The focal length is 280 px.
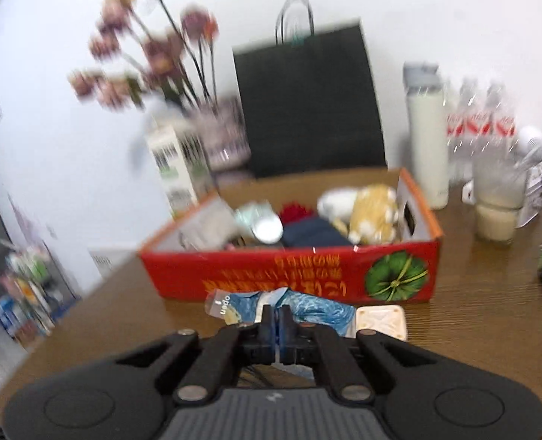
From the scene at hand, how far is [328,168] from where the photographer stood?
0.496 m

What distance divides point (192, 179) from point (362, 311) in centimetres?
37.7

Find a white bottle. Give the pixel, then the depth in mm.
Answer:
(428,136), 362 mm

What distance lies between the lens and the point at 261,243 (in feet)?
1.272

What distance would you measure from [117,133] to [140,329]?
2.345ft

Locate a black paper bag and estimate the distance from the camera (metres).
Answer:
(308, 106), 0.464 metres

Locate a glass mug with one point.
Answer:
(497, 204)

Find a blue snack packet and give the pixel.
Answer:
(311, 309)

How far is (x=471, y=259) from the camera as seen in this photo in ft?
0.868

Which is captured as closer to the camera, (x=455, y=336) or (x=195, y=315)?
(x=455, y=336)

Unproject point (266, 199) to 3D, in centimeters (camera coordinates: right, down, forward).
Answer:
(-0.8, -3.5, 48.1)

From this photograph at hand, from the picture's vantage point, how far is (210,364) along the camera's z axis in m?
0.065

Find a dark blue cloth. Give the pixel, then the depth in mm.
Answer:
(315, 234), 328 mm

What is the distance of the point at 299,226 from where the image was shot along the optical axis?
37.3cm

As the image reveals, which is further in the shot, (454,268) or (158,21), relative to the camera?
(158,21)

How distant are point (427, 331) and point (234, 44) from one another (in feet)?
2.108

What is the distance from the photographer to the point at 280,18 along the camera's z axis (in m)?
0.485

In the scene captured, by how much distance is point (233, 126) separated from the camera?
1.778ft

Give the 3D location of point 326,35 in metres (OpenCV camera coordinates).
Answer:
(0.093, -0.320, 0.395)

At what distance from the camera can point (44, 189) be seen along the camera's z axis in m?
1.062

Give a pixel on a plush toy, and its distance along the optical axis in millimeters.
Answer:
(371, 209), 329 millimeters

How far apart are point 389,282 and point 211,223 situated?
0.261 meters

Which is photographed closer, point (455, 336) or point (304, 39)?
point (455, 336)
